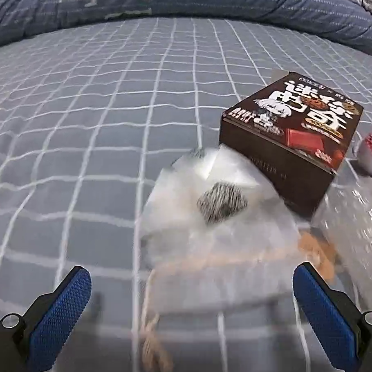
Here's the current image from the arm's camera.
**Question:** the depth at the grey checked bed sheet at (29, 161)?
[A] 204 mm
[B] 309 mm
**Answer:** A

**Question:** the depth at pixel (101, 187)?
[A] 272 mm
[B] 122 mm
[C] 82 mm
[D] 182 mm
**Answer:** D

**Question:** the depth at pixel (120, 46)?
[A] 439 mm
[B] 630 mm
[C] 306 mm
[D] 214 mm
**Answer:** A

**Question:** the depth at the brown cookie box at (295, 136)?
[A] 235 mm
[B] 156 mm
[C] 104 mm
**Answer:** B

**Question:** the depth at pixel (105, 2)?
[A] 563 mm
[B] 278 mm
[C] 395 mm
**Answer:** A

**Question:** the depth at pixel (287, 283)?
[A] 90 mm
[B] 274 mm
[C] 189 mm
[D] 131 mm
**Answer:** D

**Question:** Depth of pixel (296, 19) from the viewer?
[A] 340 mm
[B] 195 mm
[C] 592 mm
**Answer:** C

**Question:** Depth to pixel (206, 365), please.
[A] 107 mm
[B] 206 mm
**Answer:** A

